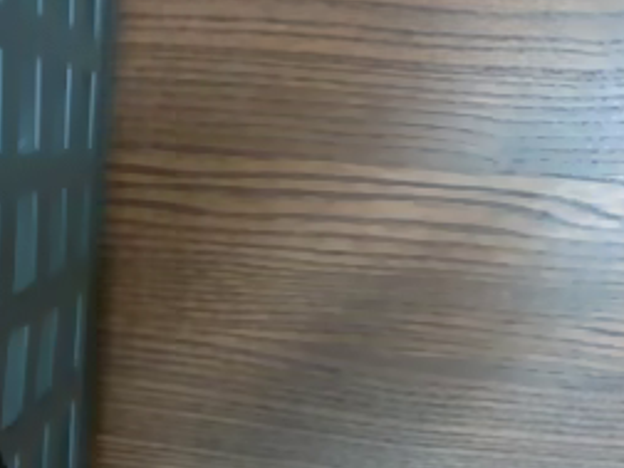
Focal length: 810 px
- Report the depth value at pixel (x=518, y=345). A rough figure will do. Reply in plain English.
- 30 cm.
- i need the depth for pixel (x=241, y=246)
A rough figure will do. Reply in plain English.
- Estimated at 32 cm.
- Where along the depth axis is pixel (x=127, y=58), counting from the camera? A rough figure will do. Reply in plain English.
- Close to 32 cm.
- how far is pixel (x=392, y=429) from pixel (x=127, y=58) in real life
A rough figure will do. Reply in plain English.
- That's roughly 18 cm.
- Find the distance between pixel (x=206, y=164) and the camera. A rough figure will do. Reply in plain English.
- That's 32 cm.
- At what distance from the camera does pixel (x=491, y=442) appear? A rough figure will do. Reply in plain English.
- 31 cm, roughly.
- From the camera, how far is pixel (x=392, y=429)? A rough figure will do. Reply in plain English.
- The depth is 31 cm.
- Give me the depth of pixel (x=412, y=224). A rough figure will do. Reply in plain English.
- Roughly 30 cm from the viewpoint.
